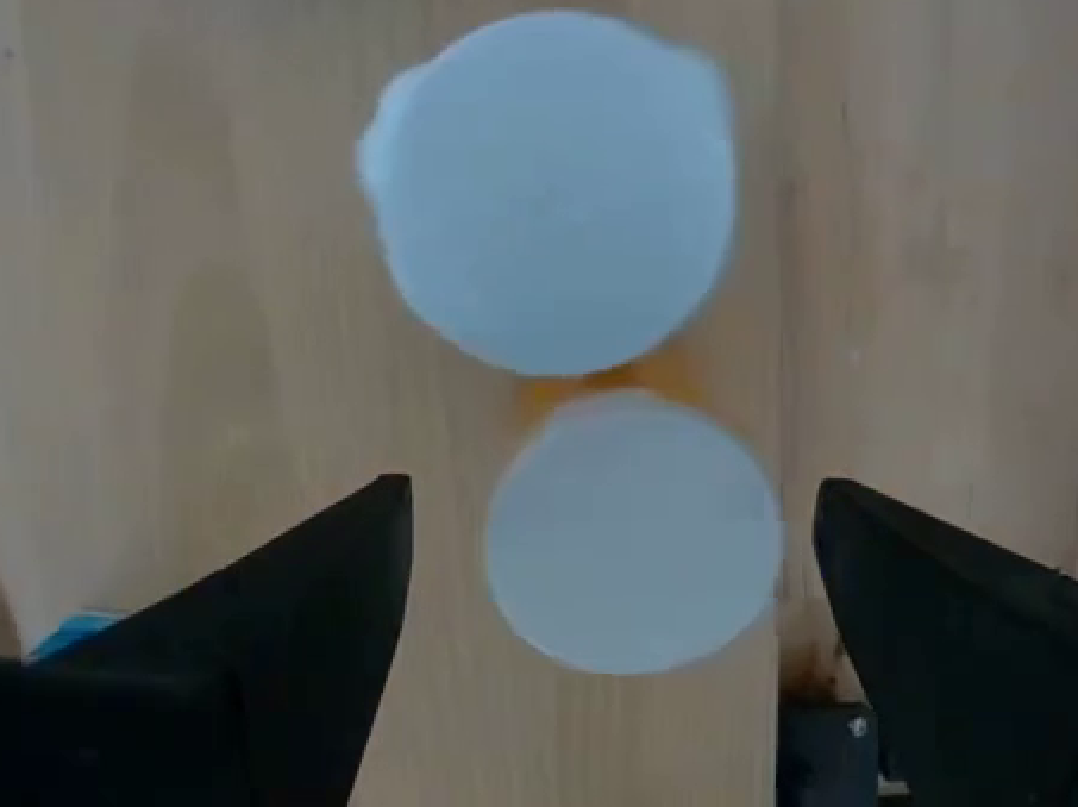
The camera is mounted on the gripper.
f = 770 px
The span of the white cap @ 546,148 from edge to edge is 0.04 m.
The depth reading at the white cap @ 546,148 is 0.08 m.
